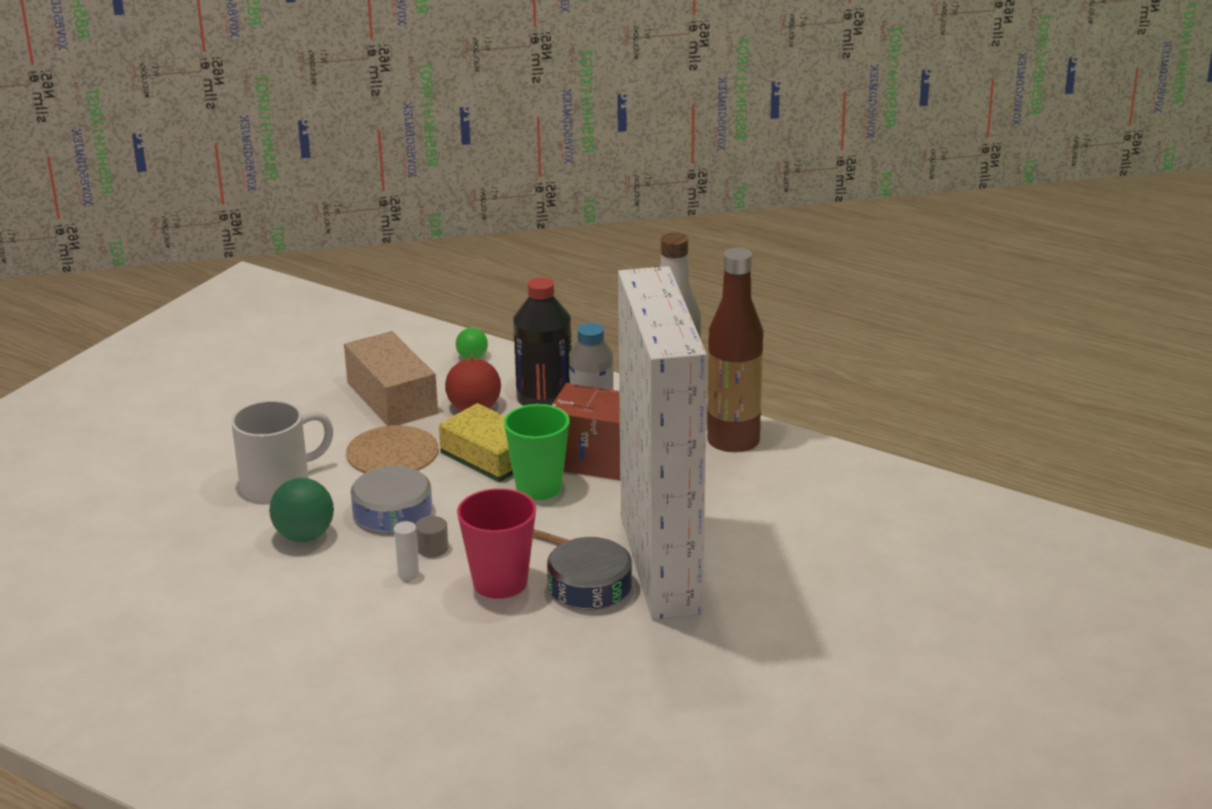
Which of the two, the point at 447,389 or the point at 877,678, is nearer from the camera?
the point at 877,678

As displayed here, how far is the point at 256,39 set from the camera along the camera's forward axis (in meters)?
4.424

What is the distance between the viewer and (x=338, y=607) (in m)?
1.942

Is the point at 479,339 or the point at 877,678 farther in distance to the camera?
the point at 479,339

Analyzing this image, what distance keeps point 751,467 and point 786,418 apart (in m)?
1.853

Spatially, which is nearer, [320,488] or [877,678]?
[877,678]

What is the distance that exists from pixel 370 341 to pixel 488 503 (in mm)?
413

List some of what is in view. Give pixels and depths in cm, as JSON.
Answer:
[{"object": "cup", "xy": [498, 540], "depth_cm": 190.3}, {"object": "ball", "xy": [301, 510], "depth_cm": 200.1}]

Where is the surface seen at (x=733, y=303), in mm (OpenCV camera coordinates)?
(137, -108, 2105)

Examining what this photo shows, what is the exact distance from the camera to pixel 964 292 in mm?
4469

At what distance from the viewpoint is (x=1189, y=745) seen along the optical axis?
1.747m

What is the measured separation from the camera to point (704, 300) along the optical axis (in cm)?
445.0

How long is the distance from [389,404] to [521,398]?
156 millimetres

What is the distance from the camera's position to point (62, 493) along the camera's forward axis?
2.130 meters

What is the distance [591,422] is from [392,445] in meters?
0.242

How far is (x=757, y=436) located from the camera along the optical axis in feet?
7.178

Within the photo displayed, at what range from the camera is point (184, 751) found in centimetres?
175.7

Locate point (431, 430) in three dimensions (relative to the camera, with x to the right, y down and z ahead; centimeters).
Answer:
(-19.9, 3.0, 223.3)
